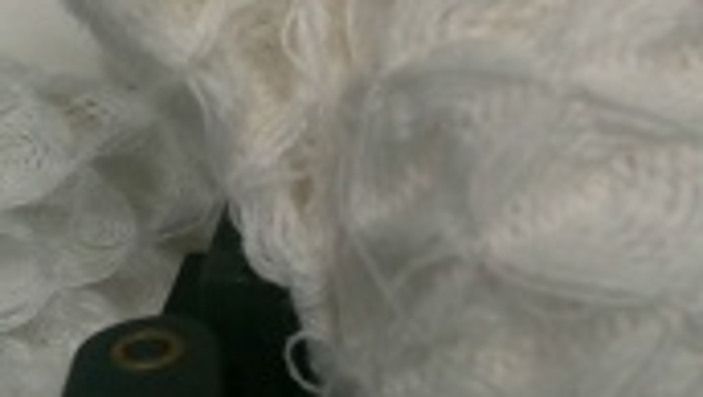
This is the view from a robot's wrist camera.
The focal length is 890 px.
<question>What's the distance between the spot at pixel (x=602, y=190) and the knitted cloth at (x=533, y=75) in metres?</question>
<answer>0.010 m</answer>
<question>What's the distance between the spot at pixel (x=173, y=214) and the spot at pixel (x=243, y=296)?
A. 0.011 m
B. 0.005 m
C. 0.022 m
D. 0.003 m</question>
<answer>C. 0.022 m</answer>
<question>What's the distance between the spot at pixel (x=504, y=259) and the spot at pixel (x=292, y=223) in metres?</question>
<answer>0.023 m</answer>
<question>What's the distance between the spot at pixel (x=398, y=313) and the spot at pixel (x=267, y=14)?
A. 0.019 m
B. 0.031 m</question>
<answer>B. 0.031 m</answer>
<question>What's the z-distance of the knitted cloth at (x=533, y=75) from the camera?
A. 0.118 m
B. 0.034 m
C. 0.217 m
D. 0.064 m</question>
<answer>D. 0.064 m</answer>
